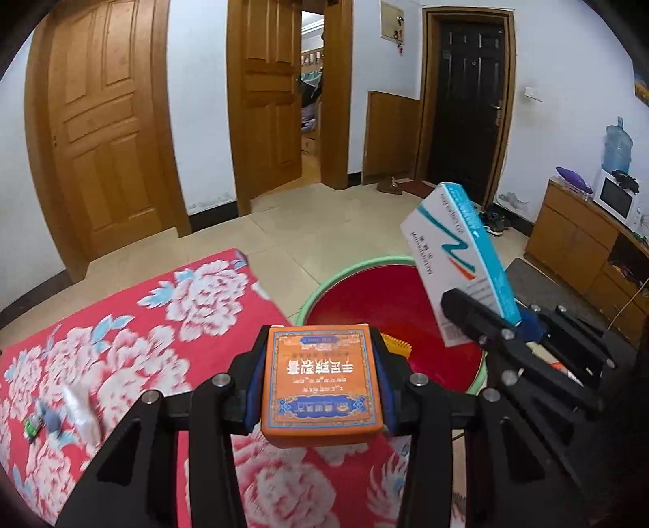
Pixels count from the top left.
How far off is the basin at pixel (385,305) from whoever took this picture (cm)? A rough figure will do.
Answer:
Roughly 40 cm.
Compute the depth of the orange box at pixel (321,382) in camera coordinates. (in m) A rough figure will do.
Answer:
Approximately 0.09 m.
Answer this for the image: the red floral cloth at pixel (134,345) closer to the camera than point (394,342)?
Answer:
Yes.
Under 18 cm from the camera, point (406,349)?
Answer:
No.
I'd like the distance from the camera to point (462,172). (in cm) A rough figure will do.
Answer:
I'd estimate 204 cm.
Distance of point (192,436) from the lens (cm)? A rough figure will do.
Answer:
It's about 5 cm away.
